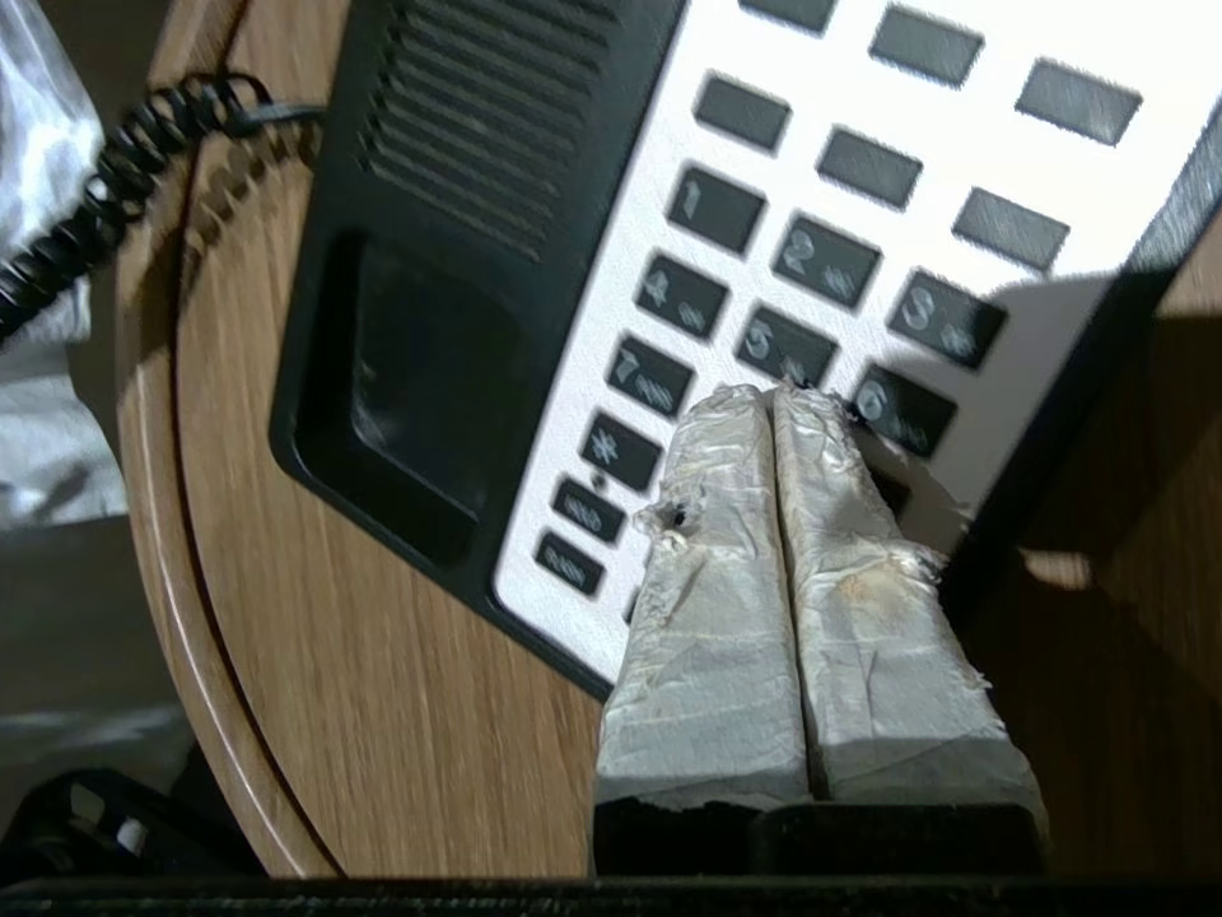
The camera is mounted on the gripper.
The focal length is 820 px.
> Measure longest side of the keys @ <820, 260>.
1.4 cm or so.
